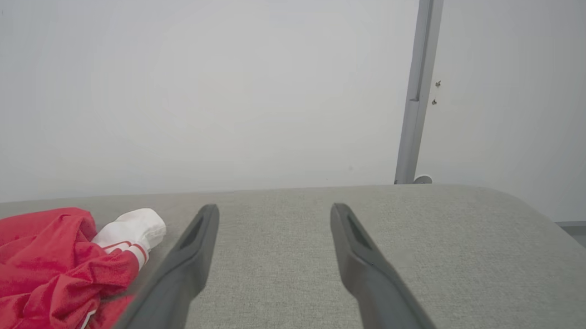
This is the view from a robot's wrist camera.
Which one is more distant from the lens: point (486, 193) or point (144, 243)?
(1) point (144, 243) (2) point (486, 193)
2
Which one is more distant from the lens: point (106, 39) or point (293, 286)?
(1) point (293, 286) (2) point (106, 39)
2
Which one is more distant from the lens: point (336, 154) or point (237, 46)?
(1) point (336, 154) (2) point (237, 46)
1
Tell me how far it is between point (293, 286) and point (106, 39).
(1) 62.9 inches (2) 36.5 inches (3) 21.2 inches (4) 12.3 inches
3
depth of point (172, 194)
(1) 31.3 inches (2) 9.8 inches (3) 17.5 inches
3
What distance separates point (237, 46) from point (336, 154)?
(1) 11.7 inches (2) 25.3 inches (3) 55.0 inches (4) 119.4 inches
1
